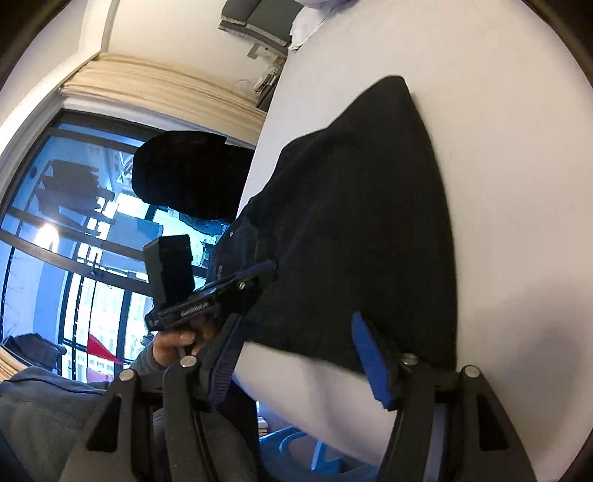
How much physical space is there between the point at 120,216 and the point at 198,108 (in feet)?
4.525

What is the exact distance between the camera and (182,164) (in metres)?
1.085

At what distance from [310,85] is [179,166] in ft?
3.189

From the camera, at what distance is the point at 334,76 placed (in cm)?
29.0

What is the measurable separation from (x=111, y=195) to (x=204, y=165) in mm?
1152

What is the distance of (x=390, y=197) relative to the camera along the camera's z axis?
0.390ft

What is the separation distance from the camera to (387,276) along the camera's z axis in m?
0.112

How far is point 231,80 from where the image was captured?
5.471ft

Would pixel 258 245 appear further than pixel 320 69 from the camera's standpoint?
No

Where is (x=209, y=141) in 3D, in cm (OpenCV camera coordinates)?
(-51.0, -66.8, 118.2)

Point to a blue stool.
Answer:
(297, 445)

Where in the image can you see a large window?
(74,223)

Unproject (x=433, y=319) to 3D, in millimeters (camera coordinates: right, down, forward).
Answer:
(62, 30, 86)

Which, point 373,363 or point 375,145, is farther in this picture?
point 375,145

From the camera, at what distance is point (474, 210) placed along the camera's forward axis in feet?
0.273

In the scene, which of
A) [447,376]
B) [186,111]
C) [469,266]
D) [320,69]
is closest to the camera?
[447,376]

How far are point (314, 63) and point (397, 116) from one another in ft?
1.625

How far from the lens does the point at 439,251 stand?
92 millimetres

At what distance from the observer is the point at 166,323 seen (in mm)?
204
